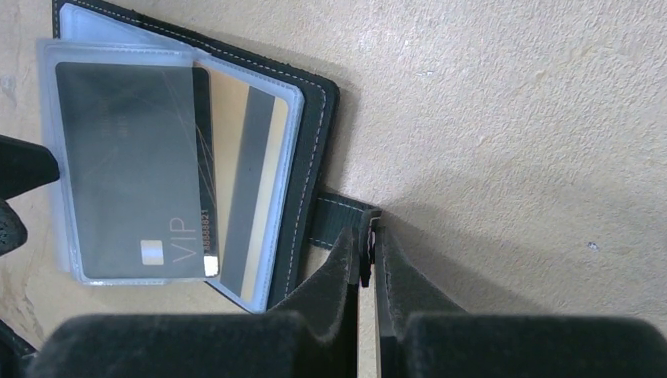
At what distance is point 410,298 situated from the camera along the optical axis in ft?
0.277

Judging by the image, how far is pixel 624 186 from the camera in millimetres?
112

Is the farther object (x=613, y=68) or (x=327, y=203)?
(x=327, y=203)

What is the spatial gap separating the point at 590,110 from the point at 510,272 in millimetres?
55

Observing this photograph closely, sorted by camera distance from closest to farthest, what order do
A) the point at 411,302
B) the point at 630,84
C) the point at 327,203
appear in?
the point at 411,302 → the point at 630,84 → the point at 327,203

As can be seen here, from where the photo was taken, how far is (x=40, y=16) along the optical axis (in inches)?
8.94

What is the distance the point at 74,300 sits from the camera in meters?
0.277

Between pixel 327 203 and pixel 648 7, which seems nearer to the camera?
pixel 648 7

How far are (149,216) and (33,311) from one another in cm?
19.5

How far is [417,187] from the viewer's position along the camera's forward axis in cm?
14.4

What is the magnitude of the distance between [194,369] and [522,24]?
0.121m

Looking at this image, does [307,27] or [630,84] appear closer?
[630,84]

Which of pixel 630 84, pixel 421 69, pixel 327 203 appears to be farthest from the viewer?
pixel 327 203

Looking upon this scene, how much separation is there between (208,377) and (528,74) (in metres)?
0.118

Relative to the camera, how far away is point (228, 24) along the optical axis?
0.554ft

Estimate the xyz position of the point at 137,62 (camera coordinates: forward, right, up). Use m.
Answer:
(0.165, -0.071, 0.046)

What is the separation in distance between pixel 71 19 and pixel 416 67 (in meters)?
0.163

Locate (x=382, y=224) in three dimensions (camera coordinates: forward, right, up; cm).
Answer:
(15.4, 1.8, -1.3)

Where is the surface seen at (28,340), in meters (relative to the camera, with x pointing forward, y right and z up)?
(0.321, -0.213, -0.107)

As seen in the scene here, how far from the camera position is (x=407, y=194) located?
0.146 m

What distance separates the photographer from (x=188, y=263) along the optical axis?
0.604ft

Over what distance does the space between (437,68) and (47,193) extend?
9.42 inches

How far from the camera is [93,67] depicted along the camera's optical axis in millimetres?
163
